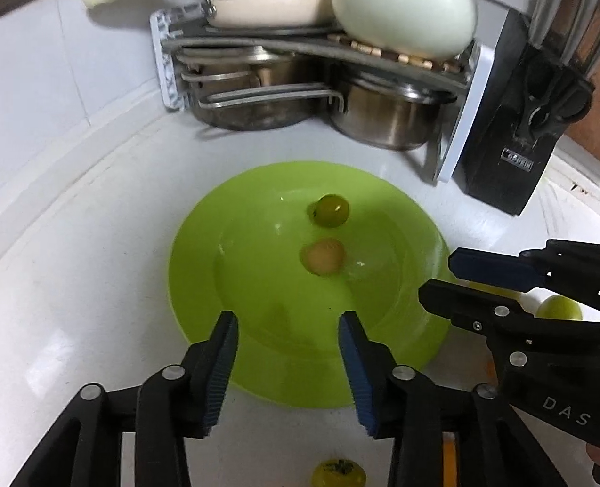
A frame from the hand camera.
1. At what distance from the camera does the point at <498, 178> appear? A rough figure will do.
Roughly 27 cm from the viewpoint.
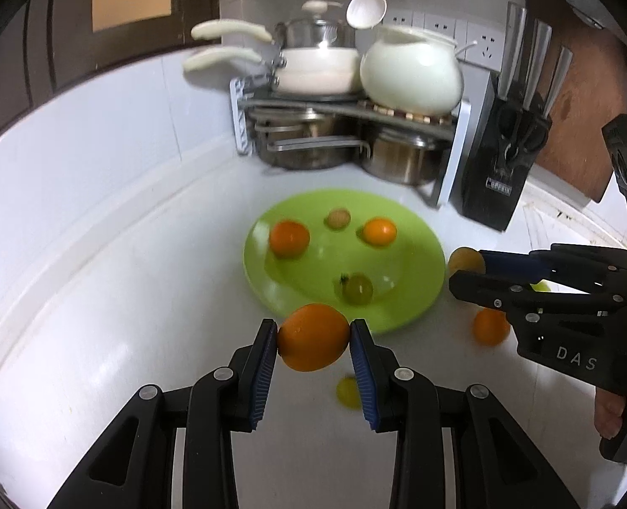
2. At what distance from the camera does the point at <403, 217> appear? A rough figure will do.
Roughly 32 cm from the viewpoint.
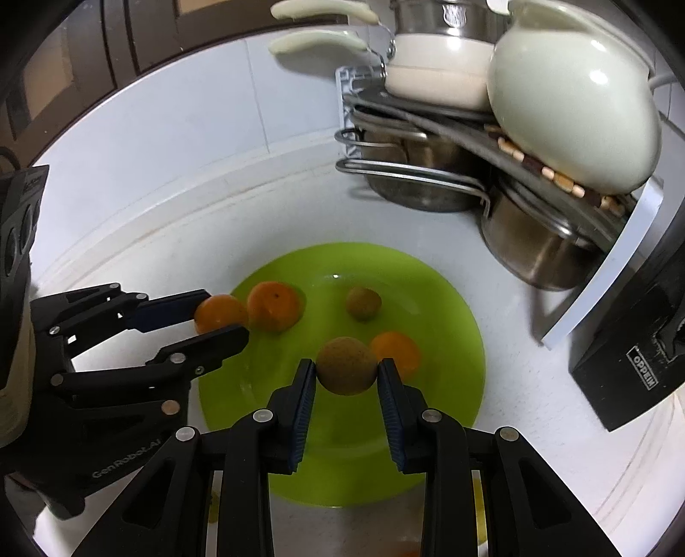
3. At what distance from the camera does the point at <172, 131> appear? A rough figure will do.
Roughly 27 cm from the viewpoint.
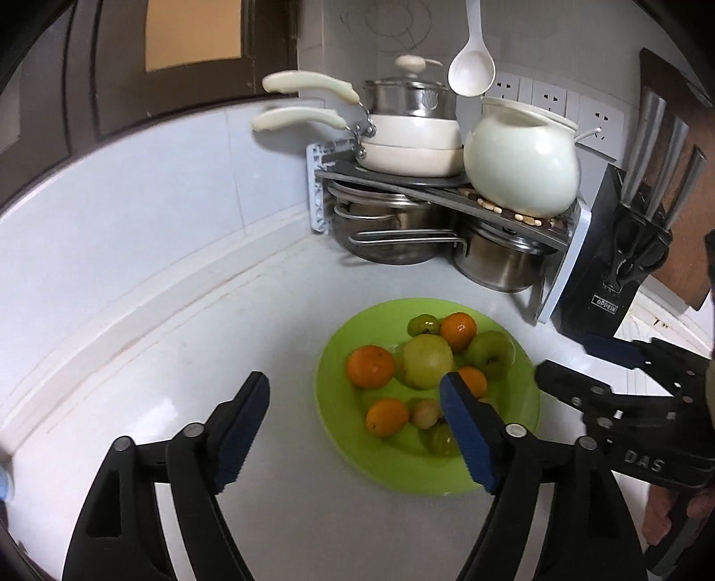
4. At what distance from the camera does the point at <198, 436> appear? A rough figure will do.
Roughly 7 cm from the viewpoint.
